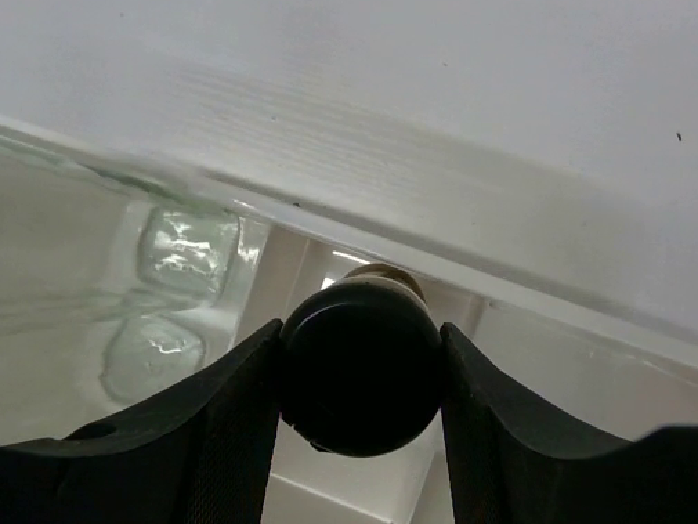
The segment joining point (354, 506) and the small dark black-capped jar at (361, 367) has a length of 0.18 m.
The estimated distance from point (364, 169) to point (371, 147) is 0.01 m.
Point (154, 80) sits 0.29 m from the camera.
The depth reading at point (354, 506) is 0.27 m.
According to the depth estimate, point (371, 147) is 0.27 m from the camera.
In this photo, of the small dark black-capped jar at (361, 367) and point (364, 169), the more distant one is point (364, 169).
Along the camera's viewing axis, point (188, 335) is 0.29 m out.
